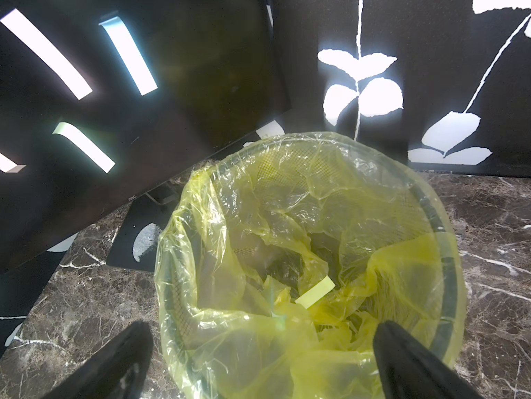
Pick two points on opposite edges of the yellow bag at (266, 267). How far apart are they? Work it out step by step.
Real size ≈ 24.0 cm
Edge pixels: (155, 270), (460, 263)
Apparent size = √((460 − 155)² + (270 − 263)²) = 305 px
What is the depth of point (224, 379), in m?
0.159
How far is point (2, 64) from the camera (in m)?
0.227
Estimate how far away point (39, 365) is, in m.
0.489
